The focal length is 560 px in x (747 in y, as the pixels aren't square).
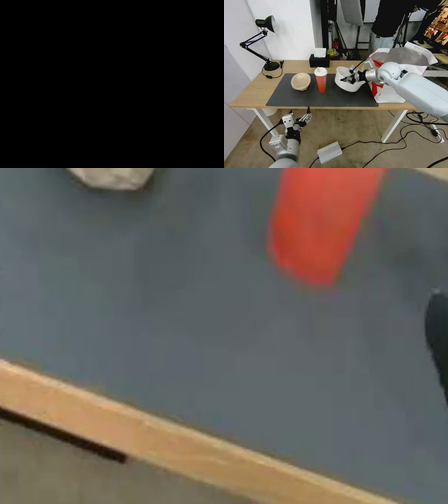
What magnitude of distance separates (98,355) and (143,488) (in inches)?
40.61

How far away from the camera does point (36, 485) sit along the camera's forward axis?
118.8 centimetres

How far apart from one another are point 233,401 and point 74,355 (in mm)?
84

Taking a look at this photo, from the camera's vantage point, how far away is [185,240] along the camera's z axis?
383 mm

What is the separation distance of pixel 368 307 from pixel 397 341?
1.13 inches

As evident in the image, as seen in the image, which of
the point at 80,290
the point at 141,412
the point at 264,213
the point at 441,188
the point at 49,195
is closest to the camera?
the point at 141,412

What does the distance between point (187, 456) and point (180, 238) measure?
0.143 m

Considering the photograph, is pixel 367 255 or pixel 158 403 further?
pixel 367 255

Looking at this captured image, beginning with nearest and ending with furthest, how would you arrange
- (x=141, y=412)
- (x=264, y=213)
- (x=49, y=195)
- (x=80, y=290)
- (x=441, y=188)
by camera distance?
(x=141, y=412) < (x=80, y=290) < (x=49, y=195) < (x=264, y=213) < (x=441, y=188)

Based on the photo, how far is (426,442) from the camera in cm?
32.3

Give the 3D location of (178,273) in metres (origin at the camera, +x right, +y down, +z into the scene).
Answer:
(-0.030, -0.030, 0.353)

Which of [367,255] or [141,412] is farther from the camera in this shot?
[367,255]

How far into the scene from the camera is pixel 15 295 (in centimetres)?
29.4

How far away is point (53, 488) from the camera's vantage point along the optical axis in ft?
3.915

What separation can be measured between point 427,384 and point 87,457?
103.8 centimetres

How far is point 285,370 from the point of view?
1.068 feet

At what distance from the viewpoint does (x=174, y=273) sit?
1.161 ft

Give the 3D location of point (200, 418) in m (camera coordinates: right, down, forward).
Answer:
(-0.012, 0.031, 0.281)

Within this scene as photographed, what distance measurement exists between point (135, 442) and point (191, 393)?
1.39 inches

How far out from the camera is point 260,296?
14.43 inches

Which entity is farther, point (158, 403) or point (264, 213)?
point (264, 213)

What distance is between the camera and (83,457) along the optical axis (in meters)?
1.275

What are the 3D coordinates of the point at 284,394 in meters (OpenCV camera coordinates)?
(0.032, 0.024, 0.312)
